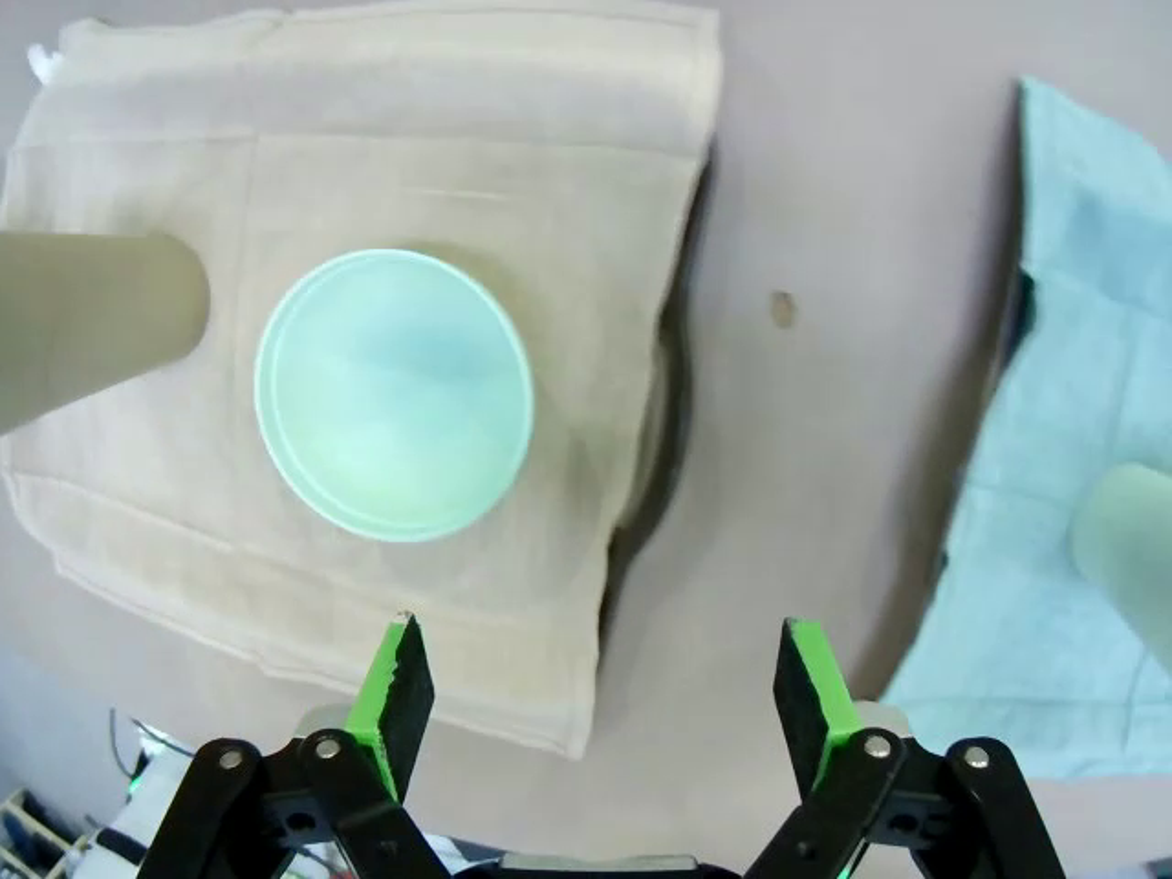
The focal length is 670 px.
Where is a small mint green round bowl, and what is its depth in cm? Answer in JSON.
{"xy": [392, 398], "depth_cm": 25.4}
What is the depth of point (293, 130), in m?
0.267
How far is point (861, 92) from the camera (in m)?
0.240
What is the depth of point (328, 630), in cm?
32.0
